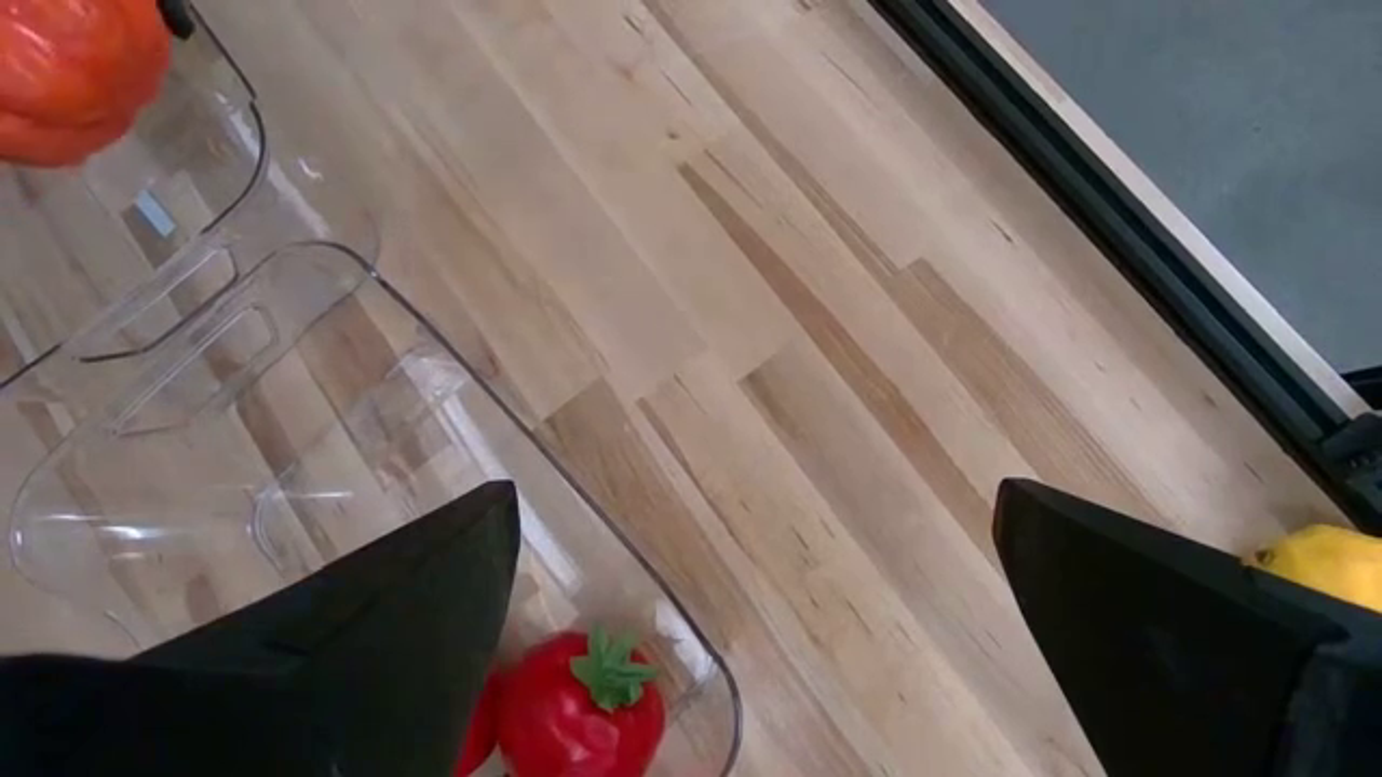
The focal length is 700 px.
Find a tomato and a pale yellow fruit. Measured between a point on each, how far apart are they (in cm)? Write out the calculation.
Tomato: at (584, 713), depth ≈ 27.1 cm
Pale yellow fruit: at (1326, 557), depth ≈ 28.4 cm
Offset across the image ≈ 30.7 cm
Depth offset = 28.4 − 27.1 = 1.3 cm
Distance = √(offset across the image² + depth offset²) = √(30.7² + 1.3²) = 30.7 cm
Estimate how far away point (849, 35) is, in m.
0.378
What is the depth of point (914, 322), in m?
0.349
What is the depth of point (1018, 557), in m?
0.101
